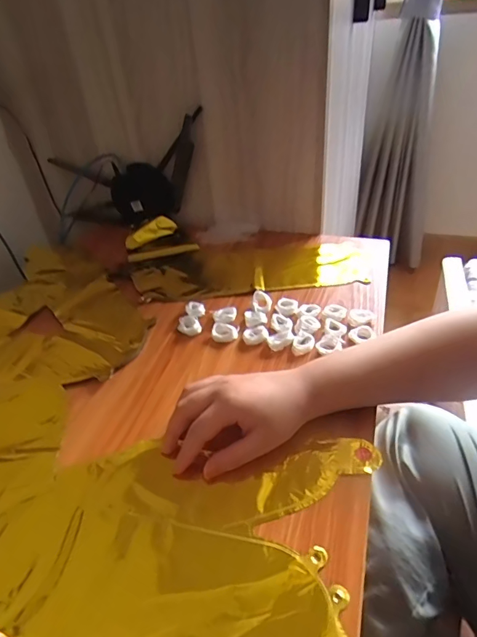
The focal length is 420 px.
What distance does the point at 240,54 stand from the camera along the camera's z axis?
23.78 inches

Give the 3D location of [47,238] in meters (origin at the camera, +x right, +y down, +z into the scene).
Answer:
(-0.414, -0.174, 0.918)

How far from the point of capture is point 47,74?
0.692 m

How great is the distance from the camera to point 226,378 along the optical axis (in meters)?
0.408

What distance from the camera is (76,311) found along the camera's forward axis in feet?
1.957

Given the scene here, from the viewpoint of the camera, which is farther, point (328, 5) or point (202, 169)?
point (202, 169)

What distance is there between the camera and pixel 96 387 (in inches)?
18.72

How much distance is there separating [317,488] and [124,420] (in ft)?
0.677

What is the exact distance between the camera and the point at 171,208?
761mm

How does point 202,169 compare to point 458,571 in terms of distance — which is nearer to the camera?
point 458,571

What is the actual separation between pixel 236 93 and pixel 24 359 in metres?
0.479

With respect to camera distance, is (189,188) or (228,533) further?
(189,188)

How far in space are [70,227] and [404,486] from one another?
742 mm

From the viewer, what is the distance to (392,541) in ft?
1.602

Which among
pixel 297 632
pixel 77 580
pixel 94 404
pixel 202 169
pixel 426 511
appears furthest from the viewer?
pixel 202 169

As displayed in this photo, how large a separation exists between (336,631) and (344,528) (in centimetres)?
7.2

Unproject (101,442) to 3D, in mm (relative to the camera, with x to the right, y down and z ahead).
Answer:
(-136, 123, 421)

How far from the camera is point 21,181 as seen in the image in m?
0.837

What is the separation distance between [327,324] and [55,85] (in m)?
0.595

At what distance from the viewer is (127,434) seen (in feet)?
1.410

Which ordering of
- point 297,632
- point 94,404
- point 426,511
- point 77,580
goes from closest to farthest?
point 297,632 → point 77,580 → point 94,404 → point 426,511

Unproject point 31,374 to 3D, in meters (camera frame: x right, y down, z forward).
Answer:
(-0.244, 0.066, 0.499)

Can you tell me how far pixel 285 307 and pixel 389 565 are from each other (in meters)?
0.326
